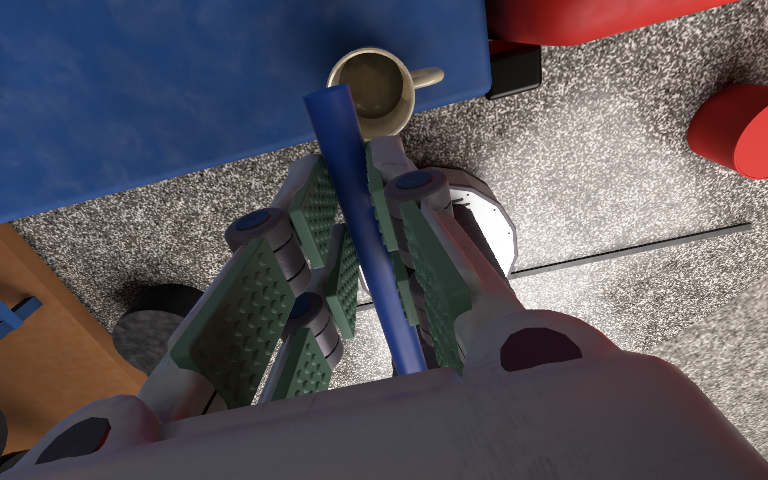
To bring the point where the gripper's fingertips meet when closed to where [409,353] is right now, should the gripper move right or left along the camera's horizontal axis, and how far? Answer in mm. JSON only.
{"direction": "right", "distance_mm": 20}

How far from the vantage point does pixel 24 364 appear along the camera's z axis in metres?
1.755

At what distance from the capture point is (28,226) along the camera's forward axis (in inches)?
57.91

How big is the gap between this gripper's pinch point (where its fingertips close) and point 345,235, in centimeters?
1.3

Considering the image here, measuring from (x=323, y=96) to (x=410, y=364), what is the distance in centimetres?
12.9

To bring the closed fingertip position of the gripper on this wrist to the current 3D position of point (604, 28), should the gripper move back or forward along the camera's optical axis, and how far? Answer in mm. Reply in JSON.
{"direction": "forward", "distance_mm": 217}

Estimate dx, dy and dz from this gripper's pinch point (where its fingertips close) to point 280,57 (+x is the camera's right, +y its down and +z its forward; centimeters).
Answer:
(-11.5, -21.2, 29.5)

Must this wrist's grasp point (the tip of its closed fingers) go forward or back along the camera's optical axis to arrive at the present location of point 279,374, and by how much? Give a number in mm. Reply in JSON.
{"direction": "back", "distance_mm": 42}

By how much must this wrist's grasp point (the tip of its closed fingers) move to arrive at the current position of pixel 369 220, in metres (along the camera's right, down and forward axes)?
(0.002, -0.003, 0.006)

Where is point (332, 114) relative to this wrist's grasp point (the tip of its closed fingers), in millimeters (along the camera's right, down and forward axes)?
(-9, -36, -14)

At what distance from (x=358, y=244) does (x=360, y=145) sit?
0.128 ft

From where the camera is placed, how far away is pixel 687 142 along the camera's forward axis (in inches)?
53.48

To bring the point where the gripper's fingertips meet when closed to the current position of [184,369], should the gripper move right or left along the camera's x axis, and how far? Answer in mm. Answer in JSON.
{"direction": "left", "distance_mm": 24}

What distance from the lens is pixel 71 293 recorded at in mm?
1622

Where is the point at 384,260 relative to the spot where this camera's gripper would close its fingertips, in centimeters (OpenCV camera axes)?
(0.8, 1.3, 1.6)

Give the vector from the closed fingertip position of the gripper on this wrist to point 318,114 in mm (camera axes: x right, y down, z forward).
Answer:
(-13, -36, -14)

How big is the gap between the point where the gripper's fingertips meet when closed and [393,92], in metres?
0.360

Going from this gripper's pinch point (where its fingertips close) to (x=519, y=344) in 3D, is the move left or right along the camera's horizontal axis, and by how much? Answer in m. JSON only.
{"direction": "right", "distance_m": 0.023}

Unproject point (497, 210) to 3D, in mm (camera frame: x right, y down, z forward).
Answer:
(380, -99, 1197)
